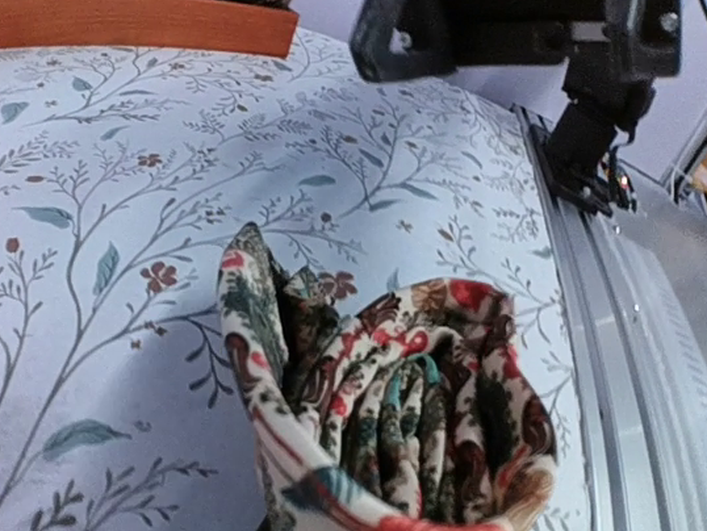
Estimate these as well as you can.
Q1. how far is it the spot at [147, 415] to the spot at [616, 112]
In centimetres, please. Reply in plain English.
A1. It comes to 43.7 centimeters.

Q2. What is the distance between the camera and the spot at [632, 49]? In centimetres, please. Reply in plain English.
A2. Maybe 8.6 centimeters.

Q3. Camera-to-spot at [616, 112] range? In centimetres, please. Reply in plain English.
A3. 35.9 centimeters from the camera.

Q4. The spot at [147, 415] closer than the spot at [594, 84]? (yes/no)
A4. Yes.

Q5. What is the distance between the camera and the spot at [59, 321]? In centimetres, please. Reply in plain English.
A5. The depth is 13.1 centimeters.

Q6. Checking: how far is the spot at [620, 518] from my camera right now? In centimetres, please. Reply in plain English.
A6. 13.4 centimeters from the camera.

